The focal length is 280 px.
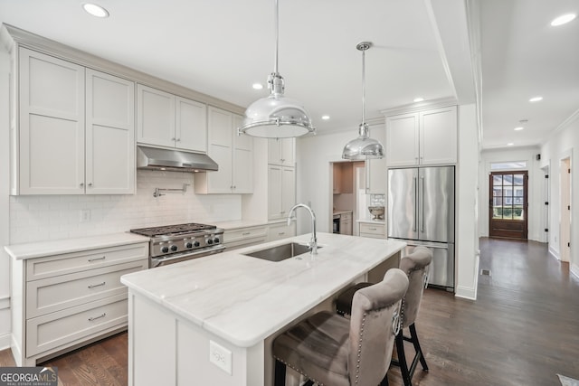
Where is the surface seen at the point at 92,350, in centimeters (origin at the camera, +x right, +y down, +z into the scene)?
(-170, 136, 245)

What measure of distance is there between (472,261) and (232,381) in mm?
3627

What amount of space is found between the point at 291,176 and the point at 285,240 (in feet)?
7.60

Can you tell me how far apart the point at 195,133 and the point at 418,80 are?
8.95ft

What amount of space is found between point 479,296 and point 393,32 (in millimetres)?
3489

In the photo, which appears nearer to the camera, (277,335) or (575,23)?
(277,335)

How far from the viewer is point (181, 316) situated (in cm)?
130

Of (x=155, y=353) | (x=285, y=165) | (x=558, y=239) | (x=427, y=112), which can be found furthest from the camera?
(x=558, y=239)

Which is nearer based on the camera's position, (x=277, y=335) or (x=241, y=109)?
(x=277, y=335)

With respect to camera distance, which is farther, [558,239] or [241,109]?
[558,239]

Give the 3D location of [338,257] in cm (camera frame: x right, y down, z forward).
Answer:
(37, 48, 213)

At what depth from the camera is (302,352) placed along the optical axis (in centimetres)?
134

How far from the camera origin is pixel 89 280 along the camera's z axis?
243 cm

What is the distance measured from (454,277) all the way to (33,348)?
4.50 m

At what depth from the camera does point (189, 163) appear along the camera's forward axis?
3.28 m

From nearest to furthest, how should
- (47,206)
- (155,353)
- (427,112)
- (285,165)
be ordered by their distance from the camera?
1. (155,353)
2. (47,206)
3. (427,112)
4. (285,165)

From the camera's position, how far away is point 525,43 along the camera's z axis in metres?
2.46

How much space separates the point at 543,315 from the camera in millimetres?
3176

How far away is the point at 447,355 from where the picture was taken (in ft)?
7.82

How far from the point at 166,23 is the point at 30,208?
6.75 ft

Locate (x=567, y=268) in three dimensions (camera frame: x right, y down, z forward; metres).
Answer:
(4.94, 1.33, 5.03)

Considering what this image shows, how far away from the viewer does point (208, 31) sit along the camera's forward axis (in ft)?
7.34

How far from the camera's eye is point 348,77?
3115 millimetres
